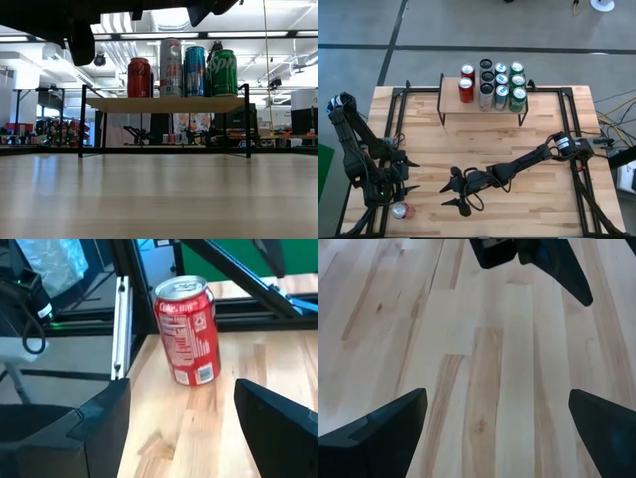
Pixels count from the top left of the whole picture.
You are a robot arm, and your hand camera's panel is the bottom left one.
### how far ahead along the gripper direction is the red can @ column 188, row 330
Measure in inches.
5.9 inches.

